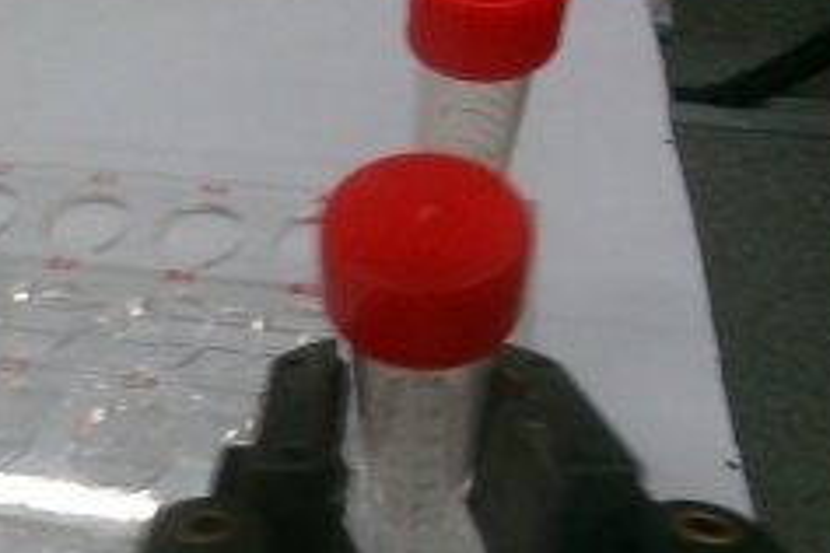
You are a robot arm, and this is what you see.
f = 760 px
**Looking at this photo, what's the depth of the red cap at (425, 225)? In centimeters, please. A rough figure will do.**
6

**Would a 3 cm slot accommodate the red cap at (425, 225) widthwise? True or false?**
true

